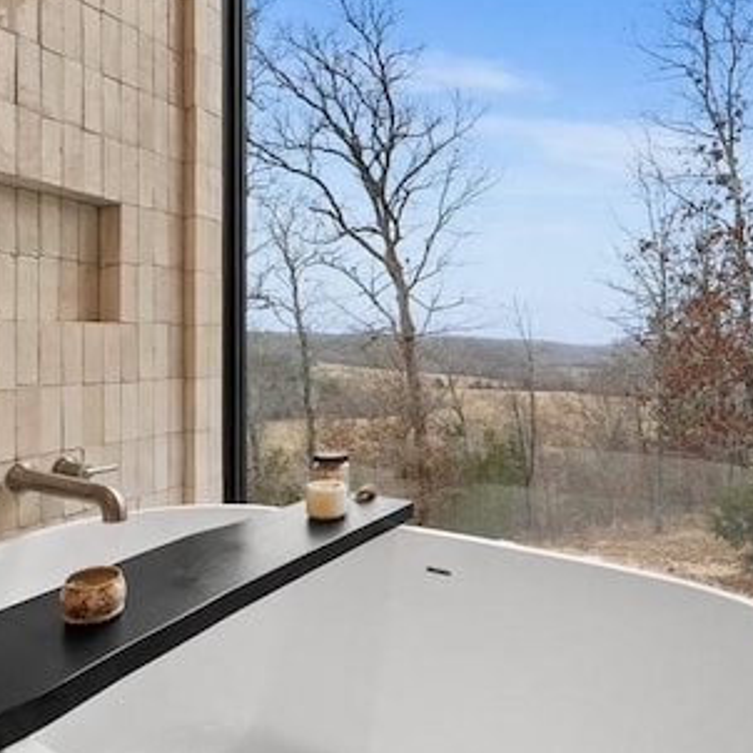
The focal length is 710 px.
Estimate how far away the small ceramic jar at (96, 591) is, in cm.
109.2
